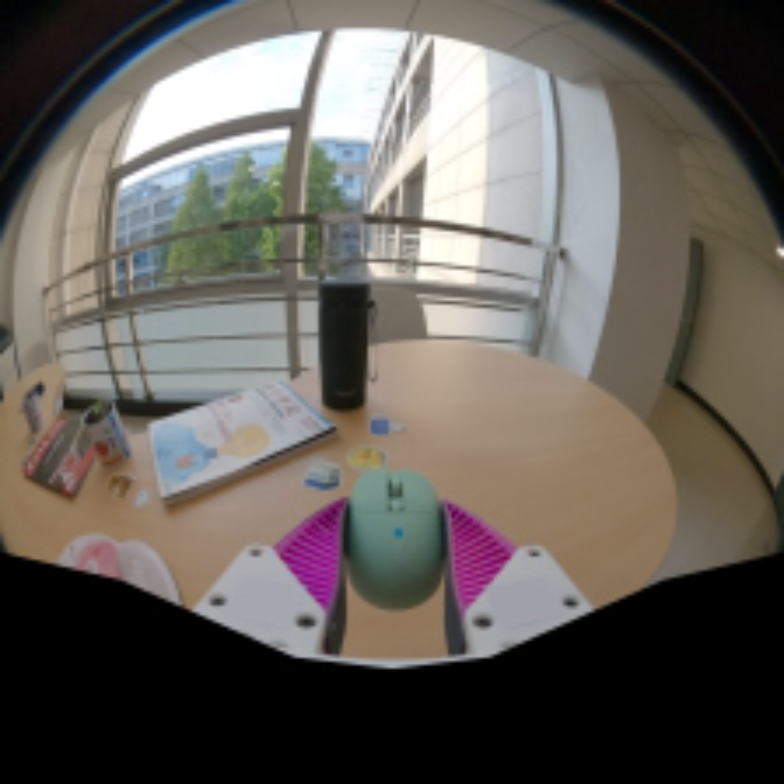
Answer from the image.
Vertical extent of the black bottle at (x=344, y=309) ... 20.6 cm
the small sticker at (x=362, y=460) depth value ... 41.6 cm
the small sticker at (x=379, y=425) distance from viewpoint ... 49.5 cm
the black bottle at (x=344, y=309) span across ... 7.4 cm
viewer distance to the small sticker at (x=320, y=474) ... 38.5 cm
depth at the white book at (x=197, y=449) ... 37.6 cm
